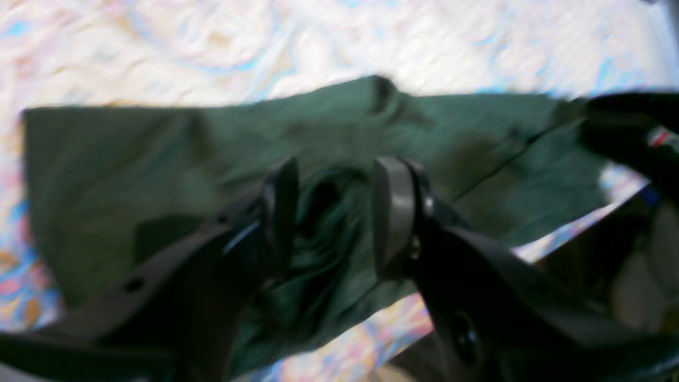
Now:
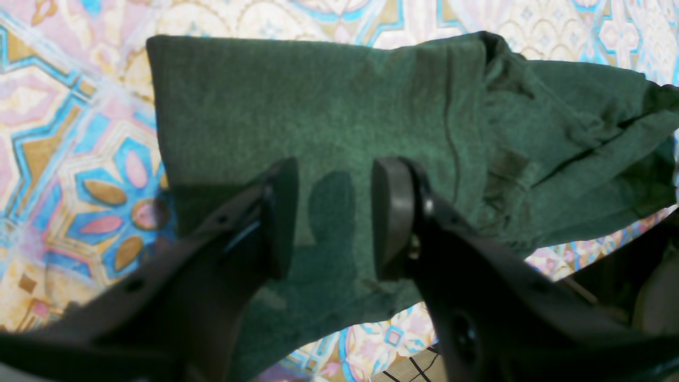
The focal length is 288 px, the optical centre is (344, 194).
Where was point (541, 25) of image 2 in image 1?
[435, 63]
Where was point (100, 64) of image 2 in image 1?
out of view
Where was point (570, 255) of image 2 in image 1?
hidden
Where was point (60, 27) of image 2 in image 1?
out of view
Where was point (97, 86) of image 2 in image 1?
out of view
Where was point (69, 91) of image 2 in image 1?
out of view
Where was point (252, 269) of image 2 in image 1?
on the gripper
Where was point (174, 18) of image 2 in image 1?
[54, 83]
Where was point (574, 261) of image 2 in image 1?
hidden
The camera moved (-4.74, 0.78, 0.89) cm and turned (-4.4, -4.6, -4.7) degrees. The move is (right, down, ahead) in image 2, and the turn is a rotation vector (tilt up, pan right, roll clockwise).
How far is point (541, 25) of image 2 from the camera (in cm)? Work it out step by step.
Match in image 1: (435, 63)
Lens distortion: small
Corrected for the turn = (435, 63) rotated by (4.4, 4.6, 4.7) degrees = (478, 40)
Shift in x = 478 − 541 = -63 px
Pixels from centre = 478 − 344 = 134 px
Depth = (focal length × move right − pixels from centre × move ahead) ÷ shift = (288 × (-4.74) − 134 × 0.89) ÷ (-63) = (-1365.12 − 119.26) ÷ (-63) = -1484.38 ÷ (-63) = 23.6 cm
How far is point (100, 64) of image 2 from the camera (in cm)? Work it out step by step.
Match in image 1: out of view, so can't triangulate
Depth ≈ 13.5 cm
